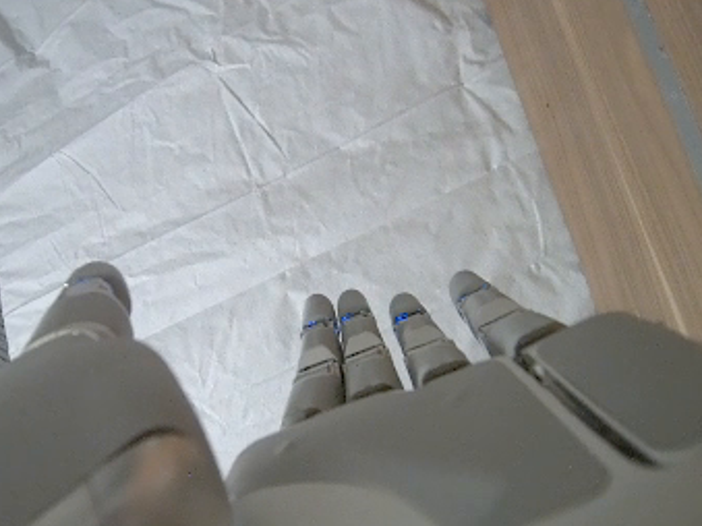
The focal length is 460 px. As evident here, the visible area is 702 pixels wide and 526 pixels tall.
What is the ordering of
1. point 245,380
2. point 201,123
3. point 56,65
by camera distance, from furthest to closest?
point 56,65 → point 201,123 → point 245,380

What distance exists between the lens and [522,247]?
1.876ft

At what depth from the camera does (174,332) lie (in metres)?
0.64

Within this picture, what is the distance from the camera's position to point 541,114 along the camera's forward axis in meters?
0.54

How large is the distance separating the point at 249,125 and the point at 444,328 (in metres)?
0.37

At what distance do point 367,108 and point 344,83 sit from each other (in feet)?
0.15

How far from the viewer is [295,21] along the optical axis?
2.106ft

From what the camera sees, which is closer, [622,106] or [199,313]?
[622,106]

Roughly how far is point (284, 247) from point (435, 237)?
0.20 meters

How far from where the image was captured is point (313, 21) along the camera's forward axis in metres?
0.64

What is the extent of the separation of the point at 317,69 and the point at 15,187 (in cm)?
54.2

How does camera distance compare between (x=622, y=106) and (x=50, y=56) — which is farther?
(x=50, y=56)

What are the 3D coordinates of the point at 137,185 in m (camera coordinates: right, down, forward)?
(-0.330, -0.109, 0.674)

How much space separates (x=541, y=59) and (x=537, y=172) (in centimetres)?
12.7

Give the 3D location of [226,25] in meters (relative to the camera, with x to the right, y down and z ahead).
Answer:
(-0.184, -0.316, 0.661)

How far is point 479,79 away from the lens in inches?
23.77

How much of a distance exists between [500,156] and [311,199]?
239mm

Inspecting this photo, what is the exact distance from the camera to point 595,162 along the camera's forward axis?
17.46 inches

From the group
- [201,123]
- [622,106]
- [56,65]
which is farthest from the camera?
[56,65]

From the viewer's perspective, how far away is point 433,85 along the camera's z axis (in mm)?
614

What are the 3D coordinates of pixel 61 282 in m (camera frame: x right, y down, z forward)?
(-0.464, 0.029, 0.679)

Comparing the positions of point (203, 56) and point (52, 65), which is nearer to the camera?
point (203, 56)

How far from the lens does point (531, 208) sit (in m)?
0.57
